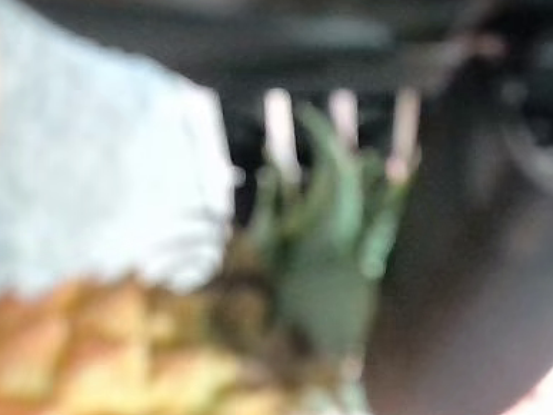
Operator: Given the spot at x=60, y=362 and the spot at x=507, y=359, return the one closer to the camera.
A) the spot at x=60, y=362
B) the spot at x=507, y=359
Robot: B
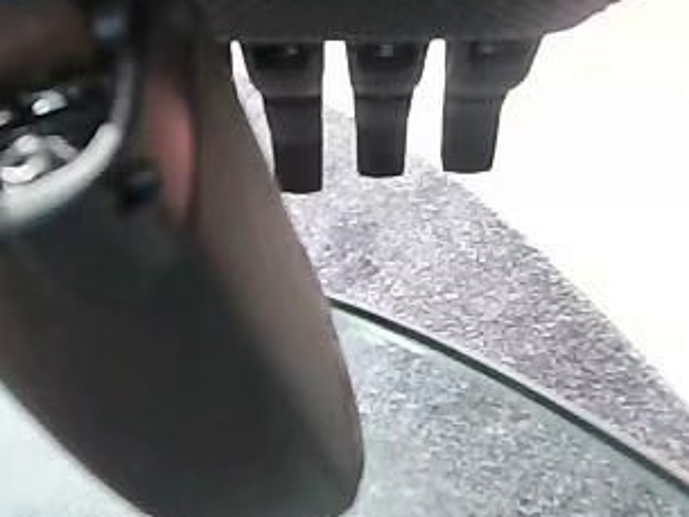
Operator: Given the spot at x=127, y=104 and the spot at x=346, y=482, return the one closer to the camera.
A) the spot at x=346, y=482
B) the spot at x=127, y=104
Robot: B
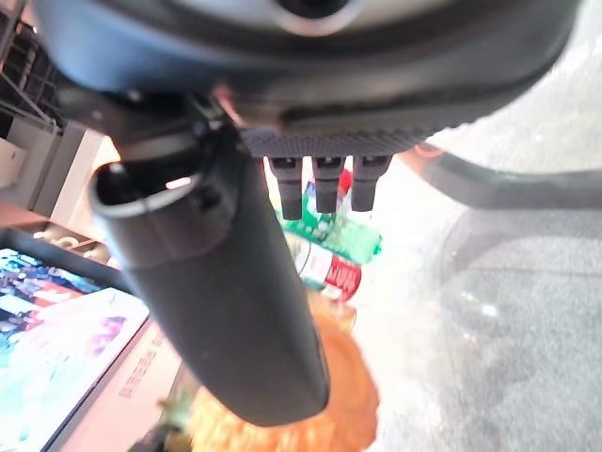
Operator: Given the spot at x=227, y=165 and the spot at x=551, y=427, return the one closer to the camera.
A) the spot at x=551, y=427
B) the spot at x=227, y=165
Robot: B
